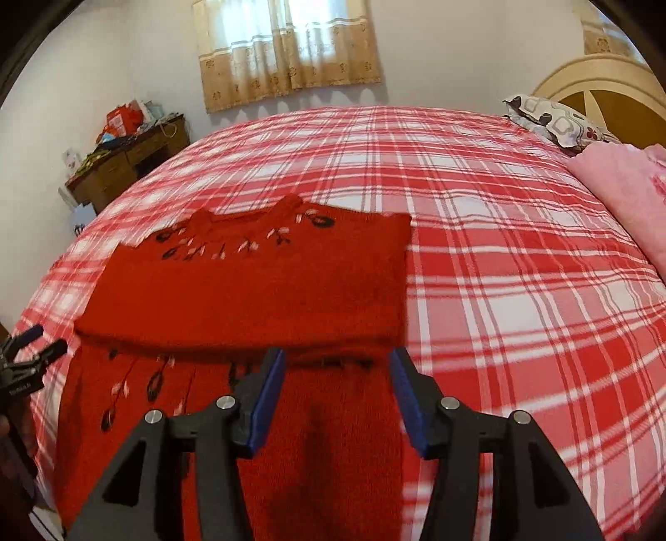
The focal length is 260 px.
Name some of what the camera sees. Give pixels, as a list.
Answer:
- patterned pillow [554, 121]
- pink cloth [624, 196]

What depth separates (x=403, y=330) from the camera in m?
0.168

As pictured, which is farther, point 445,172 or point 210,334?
point 445,172

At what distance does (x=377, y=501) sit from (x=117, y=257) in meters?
0.409

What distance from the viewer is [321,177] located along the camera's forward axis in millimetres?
372

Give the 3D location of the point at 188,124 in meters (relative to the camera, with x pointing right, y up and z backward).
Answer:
(-1.385, 1.528, -1.783)

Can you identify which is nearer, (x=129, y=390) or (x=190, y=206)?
(x=129, y=390)

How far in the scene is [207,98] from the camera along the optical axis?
5.145ft

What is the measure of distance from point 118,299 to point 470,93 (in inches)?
88.80

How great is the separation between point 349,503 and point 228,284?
19.4cm

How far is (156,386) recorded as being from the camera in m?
0.156

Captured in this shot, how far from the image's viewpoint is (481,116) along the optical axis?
799 mm

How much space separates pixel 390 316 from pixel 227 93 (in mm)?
2309

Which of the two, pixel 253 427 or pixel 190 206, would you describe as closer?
pixel 253 427

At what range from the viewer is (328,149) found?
0.479 meters

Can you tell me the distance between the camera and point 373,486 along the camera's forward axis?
0.102 m

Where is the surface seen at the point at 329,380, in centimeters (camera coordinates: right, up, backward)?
(-0.3, -5.7, -15.0)

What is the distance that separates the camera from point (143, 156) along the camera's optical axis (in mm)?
1411
